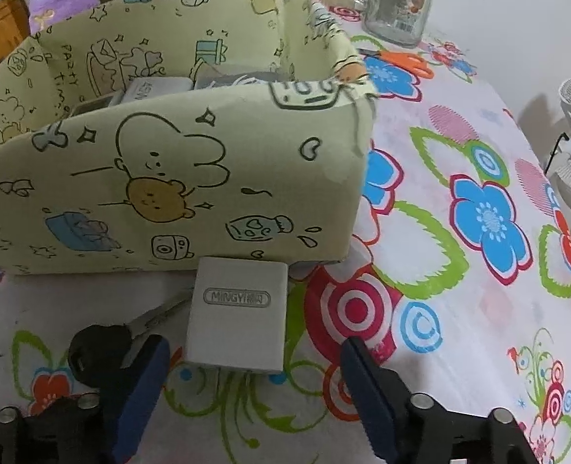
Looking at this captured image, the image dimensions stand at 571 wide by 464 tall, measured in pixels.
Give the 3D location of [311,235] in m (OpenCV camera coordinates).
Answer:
(0.010, 0.001, 0.114)

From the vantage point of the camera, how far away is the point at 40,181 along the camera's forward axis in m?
0.070

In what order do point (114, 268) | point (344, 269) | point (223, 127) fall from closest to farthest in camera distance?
point (223, 127) → point (114, 268) → point (344, 269)

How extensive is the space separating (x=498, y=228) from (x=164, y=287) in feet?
0.719

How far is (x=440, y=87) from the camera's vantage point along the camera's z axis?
0.265 m

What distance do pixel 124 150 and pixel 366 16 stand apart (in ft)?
1.266

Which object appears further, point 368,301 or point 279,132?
point 368,301

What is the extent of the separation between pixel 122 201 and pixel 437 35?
51.6cm

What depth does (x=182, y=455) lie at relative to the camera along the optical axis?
0.102m

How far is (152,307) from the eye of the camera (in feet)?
0.444

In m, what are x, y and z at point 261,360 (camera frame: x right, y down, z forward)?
(-0.008, 0.048, 0.106)

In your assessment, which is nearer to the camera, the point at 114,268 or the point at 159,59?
the point at 114,268

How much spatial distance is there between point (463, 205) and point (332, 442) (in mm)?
168

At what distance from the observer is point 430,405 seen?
6.7 centimetres

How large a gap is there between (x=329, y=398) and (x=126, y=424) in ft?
0.296

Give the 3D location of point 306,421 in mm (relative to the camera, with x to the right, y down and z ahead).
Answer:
(11, 83, 115)

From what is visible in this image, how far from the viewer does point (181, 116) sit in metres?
0.064

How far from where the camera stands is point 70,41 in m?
0.140

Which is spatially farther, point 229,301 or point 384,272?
point 384,272

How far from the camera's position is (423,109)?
23.6 cm

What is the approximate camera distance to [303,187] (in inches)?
3.51

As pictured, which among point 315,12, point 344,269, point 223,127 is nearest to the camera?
point 223,127

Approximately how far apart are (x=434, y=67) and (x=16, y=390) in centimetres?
47.8
